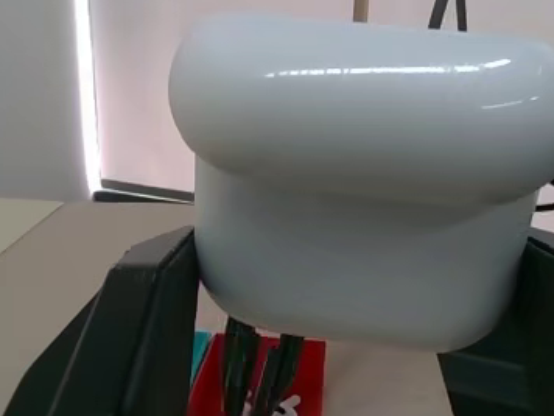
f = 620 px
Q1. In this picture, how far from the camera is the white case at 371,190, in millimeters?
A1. 79 millimeters

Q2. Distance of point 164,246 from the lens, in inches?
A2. 3.7 inches

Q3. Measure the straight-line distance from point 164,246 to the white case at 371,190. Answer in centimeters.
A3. 3.3 centimeters

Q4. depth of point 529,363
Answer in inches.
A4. 3.5 inches

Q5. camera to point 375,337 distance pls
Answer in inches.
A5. 3.8 inches

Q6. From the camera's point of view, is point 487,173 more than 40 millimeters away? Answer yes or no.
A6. yes

